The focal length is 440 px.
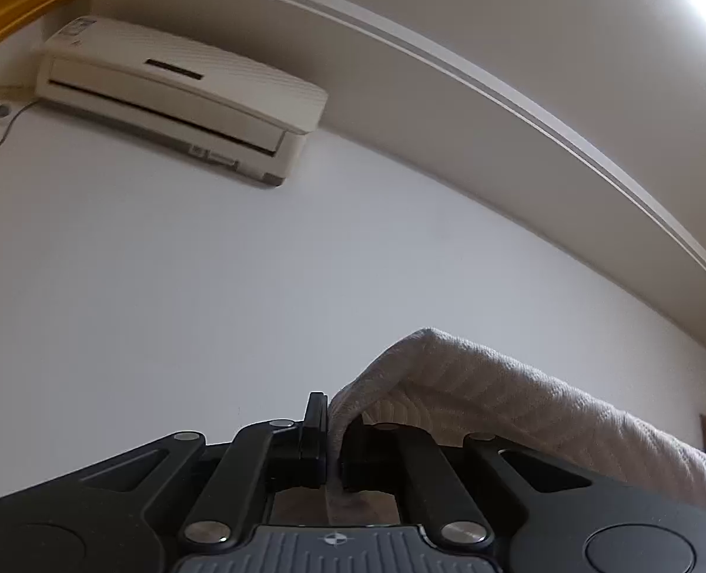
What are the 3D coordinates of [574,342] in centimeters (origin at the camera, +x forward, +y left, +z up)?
(129.9, -72.7, -17.8)

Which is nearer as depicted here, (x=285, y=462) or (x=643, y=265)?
(x=285, y=462)

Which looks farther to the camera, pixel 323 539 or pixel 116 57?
pixel 116 57

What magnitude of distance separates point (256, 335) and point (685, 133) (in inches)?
63.55

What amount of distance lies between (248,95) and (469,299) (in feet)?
2.56

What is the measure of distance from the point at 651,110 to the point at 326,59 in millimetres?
1114

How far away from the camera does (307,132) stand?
1009 mm

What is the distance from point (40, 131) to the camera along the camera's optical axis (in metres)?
0.83

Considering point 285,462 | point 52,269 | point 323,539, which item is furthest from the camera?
point 52,269

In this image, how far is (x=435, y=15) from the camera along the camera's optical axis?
1095 mm

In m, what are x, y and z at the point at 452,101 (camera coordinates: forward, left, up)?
(1.183, -0.294, 0.543)

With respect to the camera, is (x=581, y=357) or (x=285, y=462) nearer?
(x=285, y=462)

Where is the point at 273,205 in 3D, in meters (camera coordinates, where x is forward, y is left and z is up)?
(1.037, 0.192, 0.196)

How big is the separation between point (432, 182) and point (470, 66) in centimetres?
39.6

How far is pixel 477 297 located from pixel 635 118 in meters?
0.89

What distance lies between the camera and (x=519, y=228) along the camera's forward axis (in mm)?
1455

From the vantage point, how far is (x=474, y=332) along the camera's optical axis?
3.687 feet

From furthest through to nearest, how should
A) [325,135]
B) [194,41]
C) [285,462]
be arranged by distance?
[325,135], [194,41], [285,462]

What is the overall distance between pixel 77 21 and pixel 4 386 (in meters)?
0.95

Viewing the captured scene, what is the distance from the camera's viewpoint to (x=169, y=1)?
0.99 m

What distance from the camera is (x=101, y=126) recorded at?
3.018 ft

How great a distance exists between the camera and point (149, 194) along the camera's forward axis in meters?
0.90

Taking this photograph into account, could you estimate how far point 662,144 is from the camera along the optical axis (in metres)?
1.26
